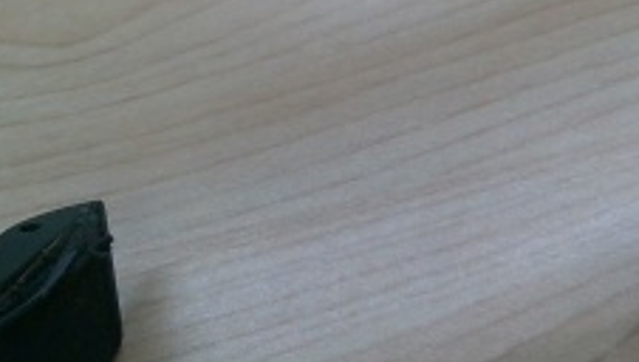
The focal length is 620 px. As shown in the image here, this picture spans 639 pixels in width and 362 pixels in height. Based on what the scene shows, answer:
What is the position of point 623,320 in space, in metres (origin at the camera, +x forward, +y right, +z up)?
(0.093, 0.048, -0.022)

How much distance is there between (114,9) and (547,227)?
0.308ft

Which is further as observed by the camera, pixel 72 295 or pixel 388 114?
pixel 388 114

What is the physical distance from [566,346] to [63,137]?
0.094 m

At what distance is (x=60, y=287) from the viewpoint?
7.2 cm

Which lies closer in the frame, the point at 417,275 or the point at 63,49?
the point at 417,275

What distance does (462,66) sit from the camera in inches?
4.60

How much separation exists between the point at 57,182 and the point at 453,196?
6.9cm

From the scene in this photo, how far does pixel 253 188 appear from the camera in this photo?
0.108 m

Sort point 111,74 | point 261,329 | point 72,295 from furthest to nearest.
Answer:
1. point 111,74
2. point 261,329
3. point 72,295

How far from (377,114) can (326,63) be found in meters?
0.015

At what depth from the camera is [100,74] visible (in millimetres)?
121

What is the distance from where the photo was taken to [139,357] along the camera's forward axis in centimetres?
9.5

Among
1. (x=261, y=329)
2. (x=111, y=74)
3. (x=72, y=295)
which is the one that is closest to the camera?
(x=72, y=295)

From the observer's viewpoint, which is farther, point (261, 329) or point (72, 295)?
point (261, 329)

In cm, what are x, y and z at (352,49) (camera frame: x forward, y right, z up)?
(12.0, 0.7, 2.5)

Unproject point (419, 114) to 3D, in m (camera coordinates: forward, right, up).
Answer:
(0.112, 0.019, 0.012)

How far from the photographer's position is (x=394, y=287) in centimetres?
9.8

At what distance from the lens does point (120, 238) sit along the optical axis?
0.105 m

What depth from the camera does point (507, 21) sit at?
0.121m

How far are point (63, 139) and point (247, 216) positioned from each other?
0.038 meters

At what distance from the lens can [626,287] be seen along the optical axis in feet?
0.312

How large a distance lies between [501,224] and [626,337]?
0.086 ft
